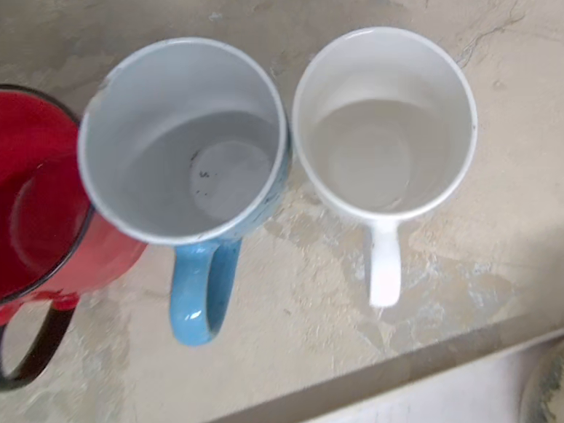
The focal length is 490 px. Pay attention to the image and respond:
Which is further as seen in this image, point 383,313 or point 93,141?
point 383,313

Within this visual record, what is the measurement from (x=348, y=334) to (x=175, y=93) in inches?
6.23

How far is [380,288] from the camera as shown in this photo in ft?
0.702

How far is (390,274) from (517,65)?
7.38 inches

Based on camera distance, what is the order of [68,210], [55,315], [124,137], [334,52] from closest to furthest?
[334,52] → [124,137] → [55,315] → [68,210]

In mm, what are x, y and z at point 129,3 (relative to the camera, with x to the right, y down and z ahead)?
(-96, -129, 337)

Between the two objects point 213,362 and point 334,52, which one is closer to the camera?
point 334,52

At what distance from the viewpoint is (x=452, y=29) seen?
310 mm

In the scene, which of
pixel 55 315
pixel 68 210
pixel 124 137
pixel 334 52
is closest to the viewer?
pixel 334 52

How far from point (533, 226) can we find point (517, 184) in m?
0.027

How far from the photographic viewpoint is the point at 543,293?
285mm

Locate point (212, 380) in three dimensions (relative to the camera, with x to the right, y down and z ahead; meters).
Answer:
(-0.034, 0.087, 0.303)

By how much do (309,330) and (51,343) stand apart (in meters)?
0.128

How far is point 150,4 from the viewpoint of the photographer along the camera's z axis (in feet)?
1.100

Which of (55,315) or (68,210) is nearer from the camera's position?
(55,315)

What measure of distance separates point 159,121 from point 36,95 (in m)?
0.050

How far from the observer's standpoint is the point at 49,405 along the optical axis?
313 millimetres

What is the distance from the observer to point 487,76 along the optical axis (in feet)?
0.997

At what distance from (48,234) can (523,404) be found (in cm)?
28.5

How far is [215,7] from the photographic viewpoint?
1.084 ft

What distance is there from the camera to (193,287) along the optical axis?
221 millimetres

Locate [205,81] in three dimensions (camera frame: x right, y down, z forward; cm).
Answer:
(-3.4, -5.9, 24.4)

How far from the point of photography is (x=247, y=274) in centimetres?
30.8
